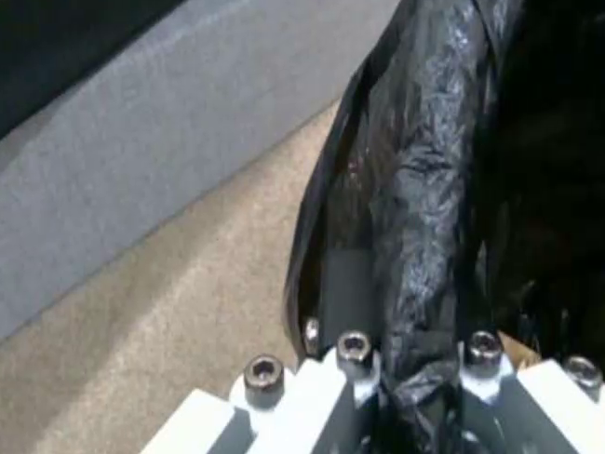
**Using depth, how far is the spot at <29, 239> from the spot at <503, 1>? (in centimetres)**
I get 45.0 centimetres.

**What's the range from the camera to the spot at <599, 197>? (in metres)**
0.206 metres from the camera.

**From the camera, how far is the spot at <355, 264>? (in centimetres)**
10.4 centimetres from the camera.

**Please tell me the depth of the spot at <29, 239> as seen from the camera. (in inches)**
17.4 inches, roughly.

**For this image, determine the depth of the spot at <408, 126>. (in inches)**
Roughly 4.0 inches.

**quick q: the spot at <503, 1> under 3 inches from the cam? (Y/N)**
N.

